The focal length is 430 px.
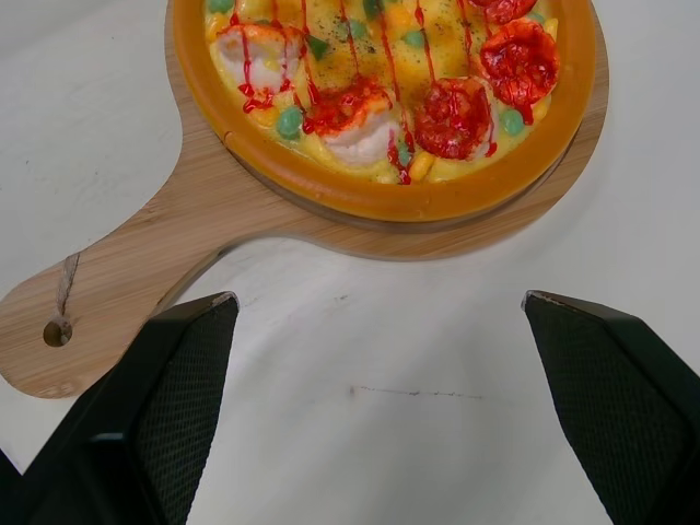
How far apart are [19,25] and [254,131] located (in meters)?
0.121

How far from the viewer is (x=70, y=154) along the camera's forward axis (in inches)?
6.71

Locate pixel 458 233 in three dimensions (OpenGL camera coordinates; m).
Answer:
(0.042, 0.012, -0.167)

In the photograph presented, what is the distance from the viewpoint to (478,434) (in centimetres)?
16.2

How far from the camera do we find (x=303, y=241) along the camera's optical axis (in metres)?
0.171

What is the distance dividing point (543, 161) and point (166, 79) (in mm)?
157

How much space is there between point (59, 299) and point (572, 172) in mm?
207

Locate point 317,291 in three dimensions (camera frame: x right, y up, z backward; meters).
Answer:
(-0.013, -0.011, -0.168)

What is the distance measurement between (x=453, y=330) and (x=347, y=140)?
0.083m

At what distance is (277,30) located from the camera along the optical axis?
0.509 feet

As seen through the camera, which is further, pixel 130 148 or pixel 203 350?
pixel 130 148

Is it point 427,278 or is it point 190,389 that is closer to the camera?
point 190,389

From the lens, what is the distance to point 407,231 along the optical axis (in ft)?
0.540

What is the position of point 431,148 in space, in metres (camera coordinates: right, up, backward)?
(0.028, 0.041, -0.153)

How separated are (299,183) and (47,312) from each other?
4.04 inches

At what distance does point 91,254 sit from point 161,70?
0.084m

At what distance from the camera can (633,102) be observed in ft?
0.649

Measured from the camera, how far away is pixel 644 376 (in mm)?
65

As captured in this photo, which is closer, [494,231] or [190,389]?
[190,389]

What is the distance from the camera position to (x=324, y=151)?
152 mm

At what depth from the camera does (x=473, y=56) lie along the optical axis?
164 mm
